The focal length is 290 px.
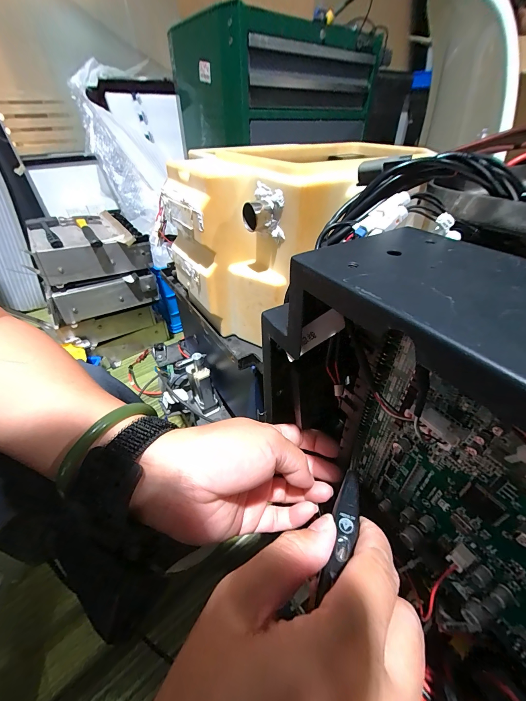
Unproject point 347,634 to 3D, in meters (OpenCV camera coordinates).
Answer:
(0.025, 0.085, 0.087)

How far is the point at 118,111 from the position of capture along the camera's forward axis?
1.336 meters

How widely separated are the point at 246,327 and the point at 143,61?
1.633 meters

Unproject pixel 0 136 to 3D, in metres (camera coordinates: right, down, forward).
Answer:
(-0.995, -0.810, 1.097)

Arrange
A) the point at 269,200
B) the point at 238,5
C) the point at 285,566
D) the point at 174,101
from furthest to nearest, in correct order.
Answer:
the point at 174,101 > the point at 238,5 > the point at 269,200 > the point at 285,566

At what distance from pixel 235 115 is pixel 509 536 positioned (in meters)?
1.283

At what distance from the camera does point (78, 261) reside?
2.397ft

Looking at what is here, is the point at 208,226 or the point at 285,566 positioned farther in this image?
the point at 208,226

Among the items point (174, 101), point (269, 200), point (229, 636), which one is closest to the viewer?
point (229, 636)

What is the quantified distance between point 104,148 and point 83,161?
128mm

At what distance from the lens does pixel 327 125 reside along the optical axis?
115.5cm

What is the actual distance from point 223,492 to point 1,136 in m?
1.620

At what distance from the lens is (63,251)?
0.709 m

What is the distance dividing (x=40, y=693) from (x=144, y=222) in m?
1.226

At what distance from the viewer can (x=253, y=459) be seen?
156 mm

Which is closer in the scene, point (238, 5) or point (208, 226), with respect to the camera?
point (208, 226)

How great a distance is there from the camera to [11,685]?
0.426 metres

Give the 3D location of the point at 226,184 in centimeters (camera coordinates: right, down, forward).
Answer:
(-4.2, -19.0, 33.2)

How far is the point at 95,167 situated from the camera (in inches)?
52.84

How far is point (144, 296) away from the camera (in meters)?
0.850

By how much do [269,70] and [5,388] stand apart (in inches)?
54.17

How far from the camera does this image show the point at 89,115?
1242 millimetres

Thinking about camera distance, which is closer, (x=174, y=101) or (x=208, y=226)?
(x=208, y=226)
